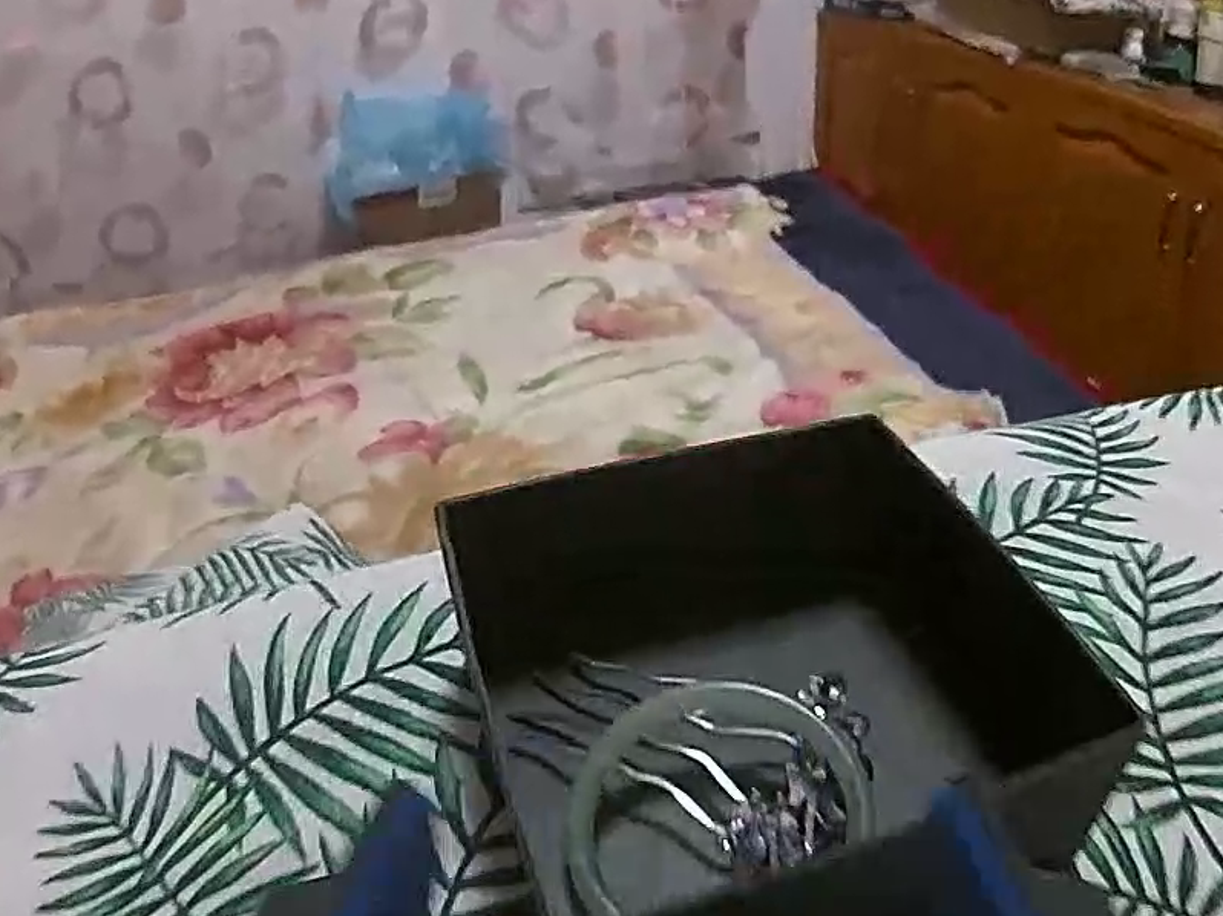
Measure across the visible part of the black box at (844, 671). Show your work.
True size ~ 14.2 cm
Endpoints: (501, 780), (1049, 607)
Size in the image = sqrt((1049 - 501)**2 + (780 - 607)**2) = 575 px
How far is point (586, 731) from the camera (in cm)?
24.6
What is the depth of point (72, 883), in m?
0.20
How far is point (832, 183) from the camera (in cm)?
140.7
